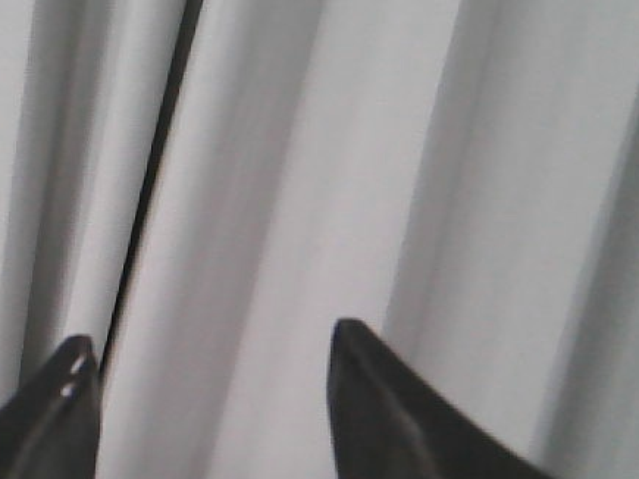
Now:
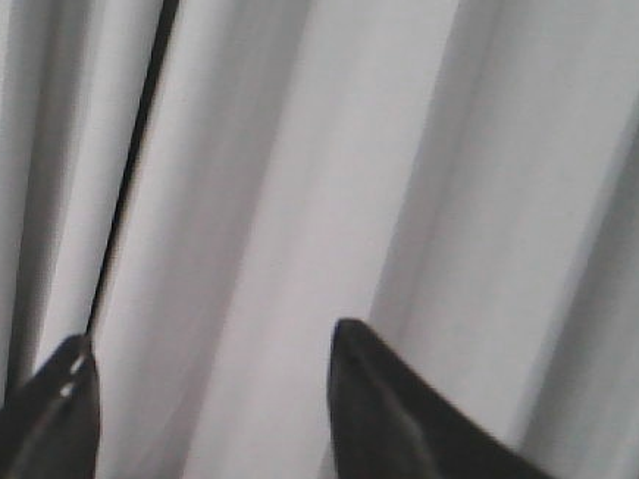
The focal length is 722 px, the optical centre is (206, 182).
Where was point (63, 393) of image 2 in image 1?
on the gripper
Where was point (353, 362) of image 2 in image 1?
on the gripper
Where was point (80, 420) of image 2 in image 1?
on the gripper
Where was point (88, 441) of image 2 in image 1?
on the gripper
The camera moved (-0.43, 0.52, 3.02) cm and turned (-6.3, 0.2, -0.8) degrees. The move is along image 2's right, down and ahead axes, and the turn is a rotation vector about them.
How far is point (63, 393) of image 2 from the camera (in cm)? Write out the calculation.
Match in image 1: it moves with the camera, so can't triangulate
Depth ≈ 9.1 cm
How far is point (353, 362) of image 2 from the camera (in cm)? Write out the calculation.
Match in image 1: it moves with the camera, so can't triangulate
Depth ≈ 9.7 cm
